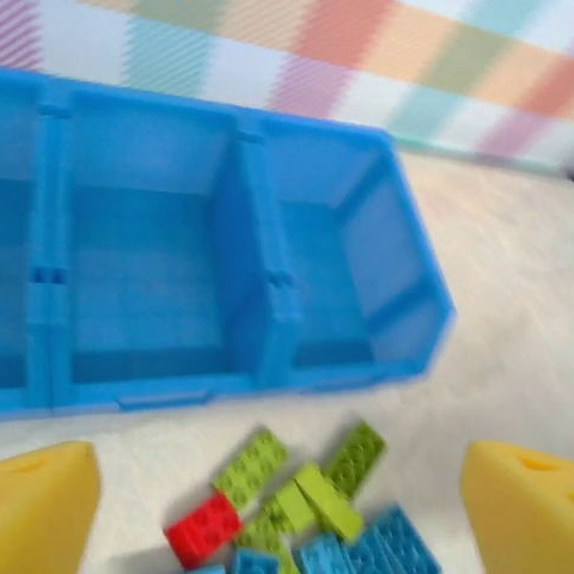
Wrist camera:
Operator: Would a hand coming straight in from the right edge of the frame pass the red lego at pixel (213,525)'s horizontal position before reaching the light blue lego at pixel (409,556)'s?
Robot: No.
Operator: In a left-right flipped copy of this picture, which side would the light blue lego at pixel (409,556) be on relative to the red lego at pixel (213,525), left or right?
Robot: Left.
